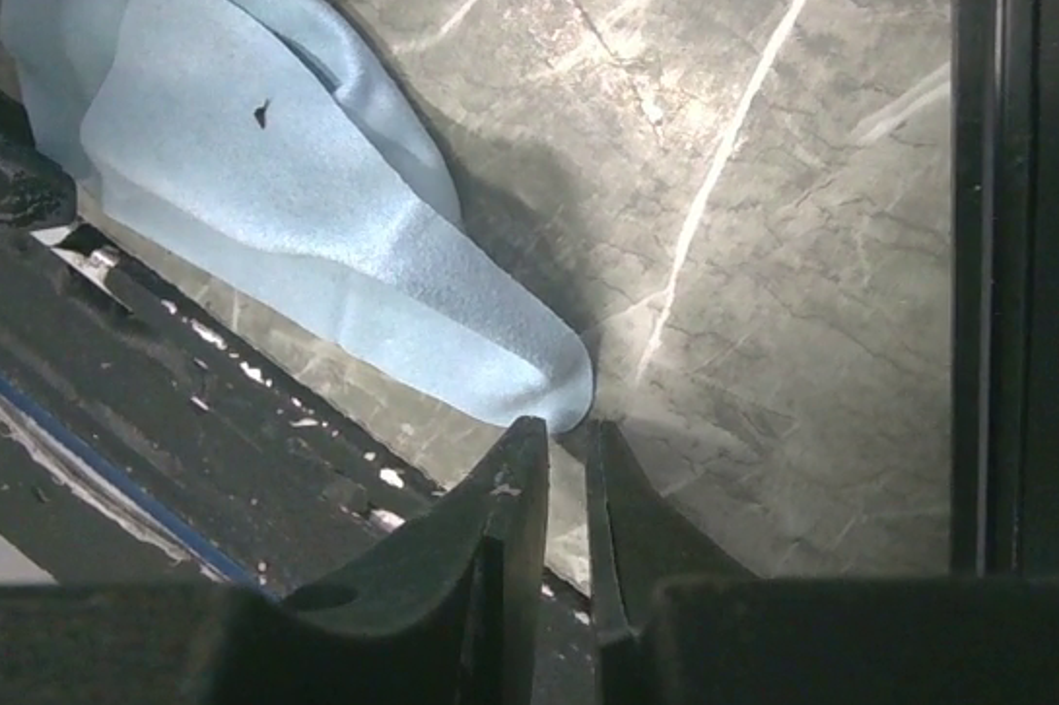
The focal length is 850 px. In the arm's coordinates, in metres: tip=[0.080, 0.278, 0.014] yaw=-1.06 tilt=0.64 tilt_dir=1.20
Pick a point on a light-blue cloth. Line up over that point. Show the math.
Light-blue cloth: pixel (216, 105)
Going straight down, the gripper lands at: (574, 419)
Error right in the image ≈ -0.060 m
Error up in the image ≈ 0.054 m
Image right, in the arm's axes = (cos(yaw), sin(yaw)) = (cos(-1.06), sin(-1.06)) = (0.489, -0.872)
Image up, in the arm's axes = (-sin(yaw), cos(yaw)) = (0.872, 0.489)
Move = error right × image right + error up × image up = -0.060 × (0.489, -0.872) + 0.054 × (0.872, 0.489) = (0.018, 0.079) m
New position = tip + move = (0.080, 0.278) + (0.018, 0.079) = (0.098, 0.357) m
Length of the move = √(0.018² + 0.079²) = 0.081 m
Lined up before moving (within 0.02 m)? 0.081 ≥ 0.02, so no
